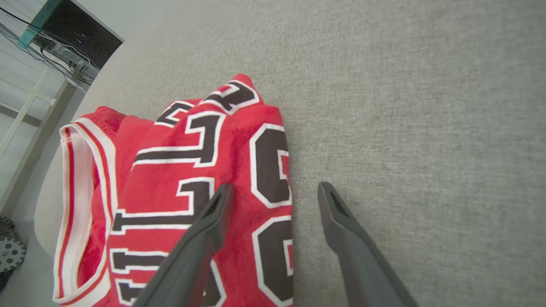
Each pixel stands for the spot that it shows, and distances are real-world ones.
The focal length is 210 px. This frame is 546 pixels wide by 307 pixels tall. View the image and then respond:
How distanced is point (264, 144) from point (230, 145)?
16 mm

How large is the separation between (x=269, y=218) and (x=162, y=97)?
0.644 ft

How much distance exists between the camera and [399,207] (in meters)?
0.09

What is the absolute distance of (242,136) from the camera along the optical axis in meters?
0.10

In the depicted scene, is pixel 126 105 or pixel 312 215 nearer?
pixel 312 215

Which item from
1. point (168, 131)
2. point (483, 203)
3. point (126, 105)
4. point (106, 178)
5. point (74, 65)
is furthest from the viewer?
point (74, 65)

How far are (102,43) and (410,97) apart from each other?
63.24 inches

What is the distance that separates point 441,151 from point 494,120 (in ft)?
0.08

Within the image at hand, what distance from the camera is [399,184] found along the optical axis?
92 mm

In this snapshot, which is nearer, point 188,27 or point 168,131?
point 168,131

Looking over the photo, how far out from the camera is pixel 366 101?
0.11 metres

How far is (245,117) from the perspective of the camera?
104 millimetres

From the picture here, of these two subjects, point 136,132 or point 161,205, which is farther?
point 136,132

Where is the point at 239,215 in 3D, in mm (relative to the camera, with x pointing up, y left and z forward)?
(-29, 15, 96)

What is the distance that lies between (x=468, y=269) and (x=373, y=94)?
0.09 meters

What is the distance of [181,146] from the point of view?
0.339ft

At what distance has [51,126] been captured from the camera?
1.50 metres

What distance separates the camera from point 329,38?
0.14 meters

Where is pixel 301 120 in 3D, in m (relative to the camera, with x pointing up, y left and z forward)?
(0.019, -0.018, 0.127)

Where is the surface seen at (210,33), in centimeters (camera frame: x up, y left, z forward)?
(13.5, 6.9, 23.5)

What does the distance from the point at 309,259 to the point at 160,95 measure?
22.4 centimetres

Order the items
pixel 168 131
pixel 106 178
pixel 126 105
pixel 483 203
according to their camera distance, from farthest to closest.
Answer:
pixel 126 105 > pixel 106 178 > pixel 168 131 > pixel 483 203

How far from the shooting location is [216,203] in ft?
0.29
